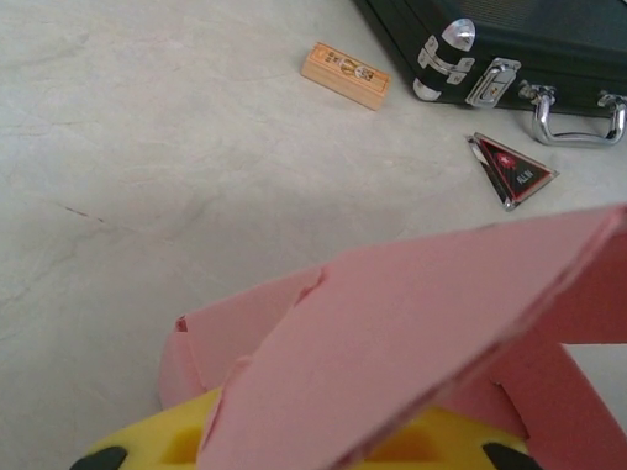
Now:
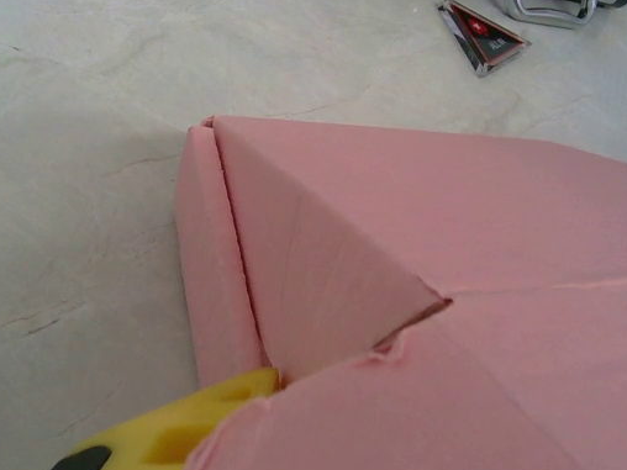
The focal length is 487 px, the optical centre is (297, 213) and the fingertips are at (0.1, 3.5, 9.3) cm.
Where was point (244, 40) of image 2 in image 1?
[290, 193]
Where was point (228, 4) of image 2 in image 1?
[276, 157]
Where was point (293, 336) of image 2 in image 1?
out of view
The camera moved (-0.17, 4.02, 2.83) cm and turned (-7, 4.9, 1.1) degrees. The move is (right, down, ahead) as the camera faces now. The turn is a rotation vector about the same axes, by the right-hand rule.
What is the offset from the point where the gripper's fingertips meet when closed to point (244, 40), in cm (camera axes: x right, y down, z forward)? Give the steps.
Same point in image 1: (290, 193)
Lens distortion: small
Without the rotation = (290, 193) rotated by (7, -4.9, -1.1) degrees = (247, 133)
Shift in y = 133 - 40 = 93 px
Pixels from centre = 133 - 213 = -80 px
Depth = (focal length × move down - pixels from centre × move ahead) / shift = (487 × 4.02 - (-80) × 2.83) / 93 = (1957.74 - (-226.4)) / 93 = 2184.14 / 93 = 23.5 cm
Right of the camera = (x - centre x) × depth / focal length = (244 - 297) × 23.5 / 487 = -2.6 cm
Down from the camera = (y - centre y) × depth / focal length = (40 - 213) × 23.5 / 487 = -8.3 cm
Offset = (right, down, depth) - fingertips = (-2.6, -8.3, 23.5) - (0.1, 3.5, 9.3) = (-2.7, -11.8, 14.2) cm
Between the fingers? no
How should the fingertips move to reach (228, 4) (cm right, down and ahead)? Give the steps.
Same point in image 1: (276, 157)
Lens distortion: small
Without the rotation = (276, 157) rotated by (7, -4.9, -1.1) degrees = (231, 96)
Shift in y = 96 - 4 = 92 px
Pixels from centre = 96 - 213 = -117 px
Depth = (focal length × move down - pixels from centre × move ahead) / shift = (487 × 4.02 - (-117) × 2.83) / 92 = (1957.74 - (-331.11)) / 92 = 2288.85 / 92 = 24.9 cm
Right of the camera = (x - centre x) × depth / focal length = (228 - 297) × 24.9 / 487 = -3.5 cm
Down from the camera = (y - centre y) × depth / focal length = (4 - 213) × 24.9 / 487 = -10.7 cm
Offset = (right, down, depth) - fingertips = (-3.5, -10.7, 24.9) - (0.1, 3.5, 9.3) = (-3.6, -14.2, 15.6) cm
Between the fingers? no
